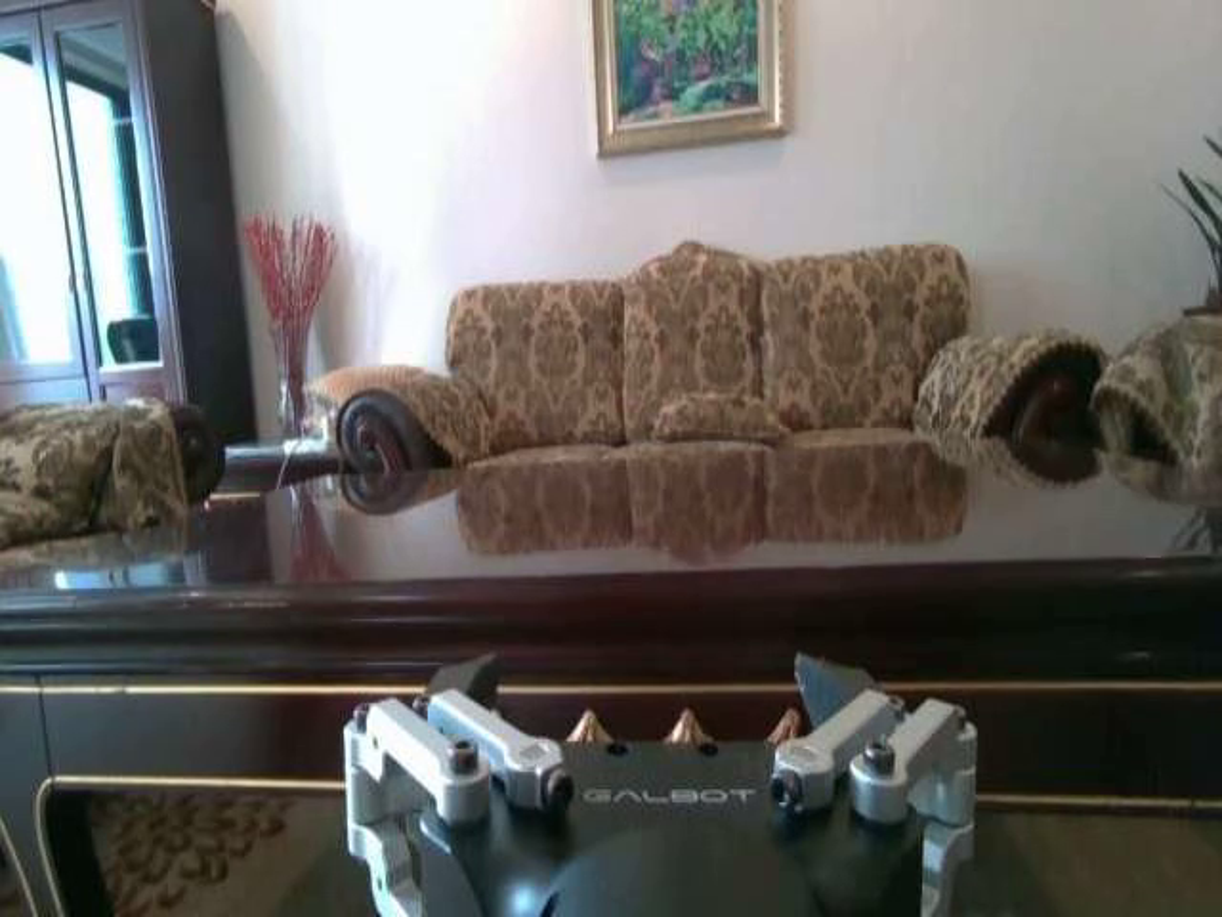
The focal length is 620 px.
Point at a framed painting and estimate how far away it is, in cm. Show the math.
Location: (690, 71)
Edge pixels: (596, 78), (783, 75)
Size in the image = √((783 − 596)² + (78 − 75)²) = 187 px
Real size ≈ 78.9 cm
Distance from the camera = focal length × real size / size in the image = 620 × 78.9 / 187 = 261.6 cm
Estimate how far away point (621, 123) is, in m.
2.684
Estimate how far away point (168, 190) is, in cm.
262.1
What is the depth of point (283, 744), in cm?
76.9
